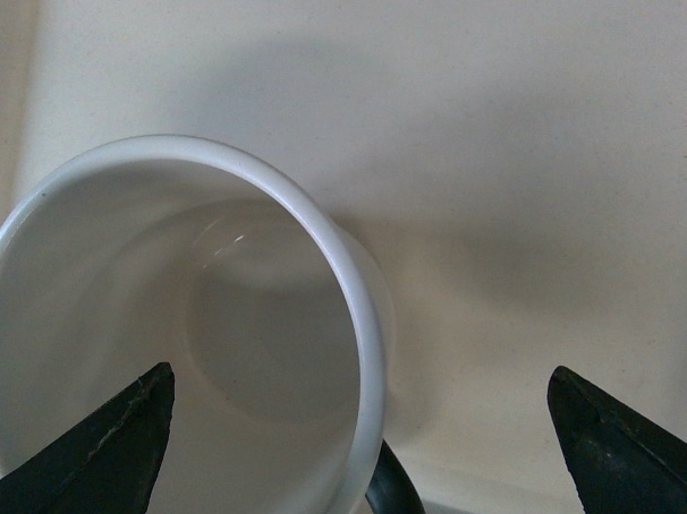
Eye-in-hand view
Work out how the tool tip must move in its own frame to touch the mug. In millimetres, please. Format: JSON Positive means left and up and forward.
Answer: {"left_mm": 62, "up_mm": 3, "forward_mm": 58}
